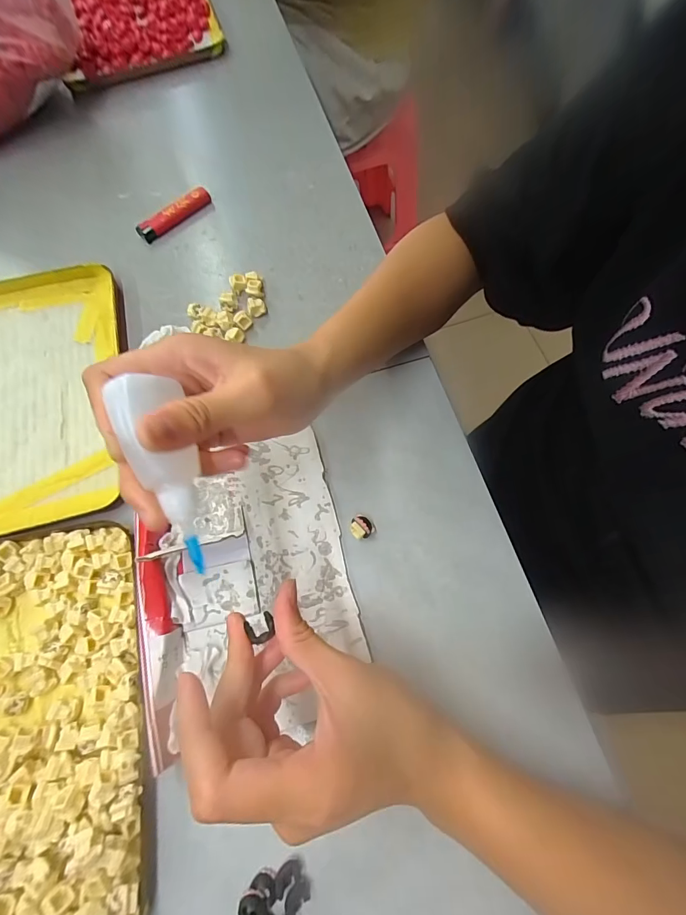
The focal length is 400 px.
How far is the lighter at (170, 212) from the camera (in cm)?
39.4
